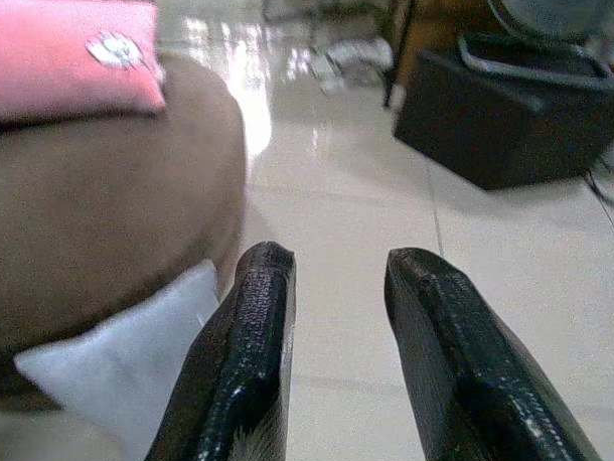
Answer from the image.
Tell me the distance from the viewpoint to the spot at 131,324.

54.2 cm.

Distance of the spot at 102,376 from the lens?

50.4 cm.

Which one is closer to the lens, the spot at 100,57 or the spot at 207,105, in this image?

The spot at 100,57.

